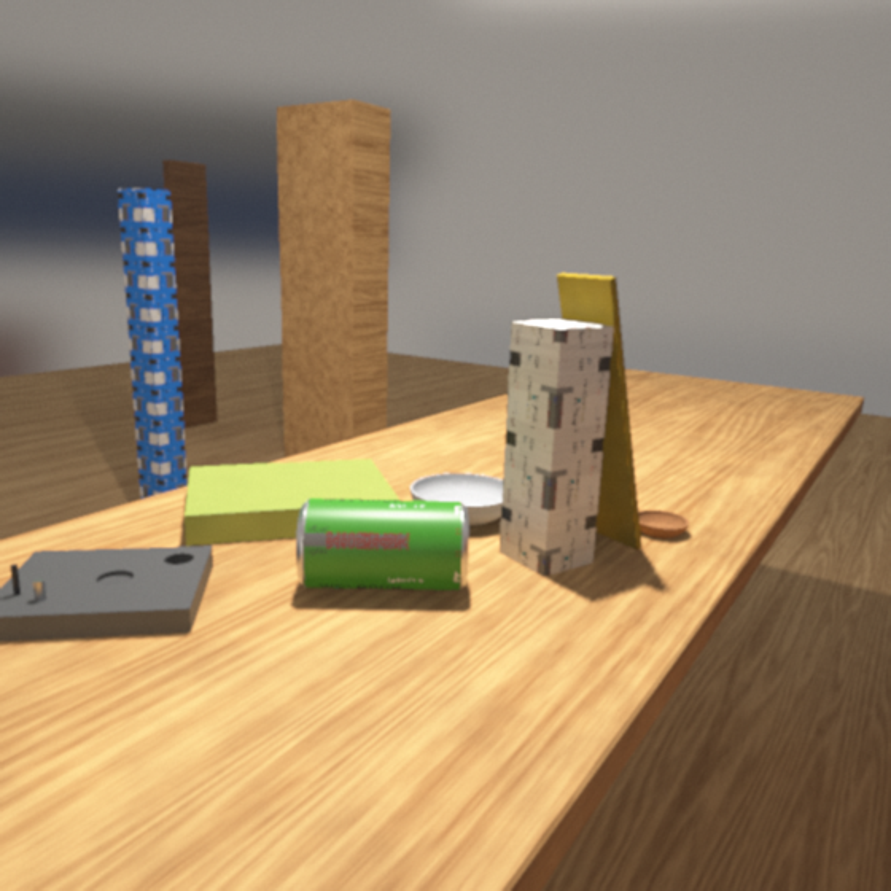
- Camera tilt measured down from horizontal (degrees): 15
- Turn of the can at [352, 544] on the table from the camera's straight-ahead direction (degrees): 88
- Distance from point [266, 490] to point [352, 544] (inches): 7.5
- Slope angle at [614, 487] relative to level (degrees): 75
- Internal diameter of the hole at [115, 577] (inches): 1.0
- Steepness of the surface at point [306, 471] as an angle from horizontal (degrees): 0
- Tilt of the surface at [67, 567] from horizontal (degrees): 0
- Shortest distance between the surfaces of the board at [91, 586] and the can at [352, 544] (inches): 2.6
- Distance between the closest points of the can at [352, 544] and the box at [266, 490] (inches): 2.4
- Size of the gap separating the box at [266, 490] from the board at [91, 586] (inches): 1.7
